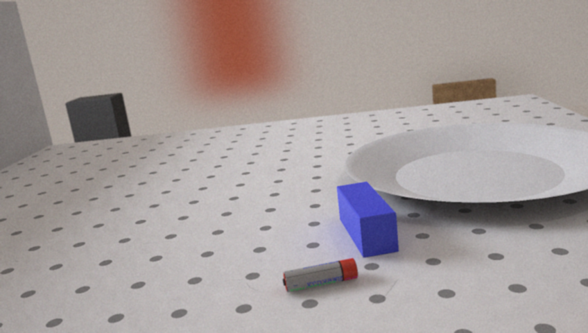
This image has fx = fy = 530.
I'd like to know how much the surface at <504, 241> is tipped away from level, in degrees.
Roughly 0 deg.
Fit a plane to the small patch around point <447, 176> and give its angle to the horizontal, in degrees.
Roughly 0 deg.
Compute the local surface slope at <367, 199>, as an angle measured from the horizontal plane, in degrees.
Roughly 0 deg.
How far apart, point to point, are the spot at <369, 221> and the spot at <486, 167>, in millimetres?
Roughly 222 millimeters.
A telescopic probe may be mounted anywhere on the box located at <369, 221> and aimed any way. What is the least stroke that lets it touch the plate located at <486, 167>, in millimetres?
Roughly 8 millimeters.
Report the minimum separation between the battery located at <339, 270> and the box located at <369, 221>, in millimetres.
Roughly 22 millimeters.
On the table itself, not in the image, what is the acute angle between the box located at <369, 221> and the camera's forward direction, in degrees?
Roughly 6 deg.
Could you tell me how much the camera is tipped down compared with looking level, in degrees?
Roughly 16 deg.
